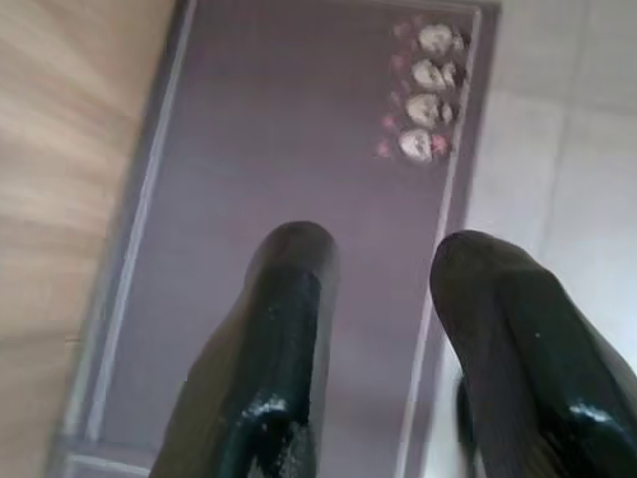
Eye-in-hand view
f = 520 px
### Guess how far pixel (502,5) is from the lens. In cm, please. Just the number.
68.4

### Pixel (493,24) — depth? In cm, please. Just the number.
68.0

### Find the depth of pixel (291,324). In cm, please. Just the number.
6.4

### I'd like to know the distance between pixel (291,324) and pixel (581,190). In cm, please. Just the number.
67.7

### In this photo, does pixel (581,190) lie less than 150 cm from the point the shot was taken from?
Yes

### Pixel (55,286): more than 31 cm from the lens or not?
Yes

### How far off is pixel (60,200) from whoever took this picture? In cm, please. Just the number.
59.5

